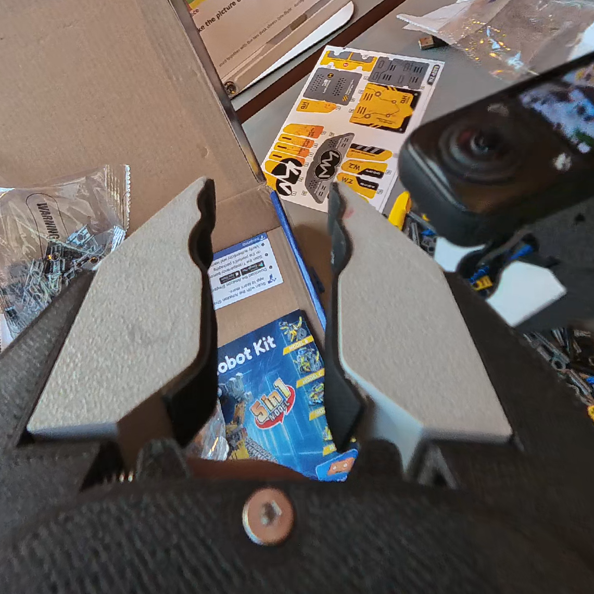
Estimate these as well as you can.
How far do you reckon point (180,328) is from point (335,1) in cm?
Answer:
37.8 centimetres
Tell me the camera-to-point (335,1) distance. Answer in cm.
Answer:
33.6 centimetres
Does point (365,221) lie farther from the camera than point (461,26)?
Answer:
no
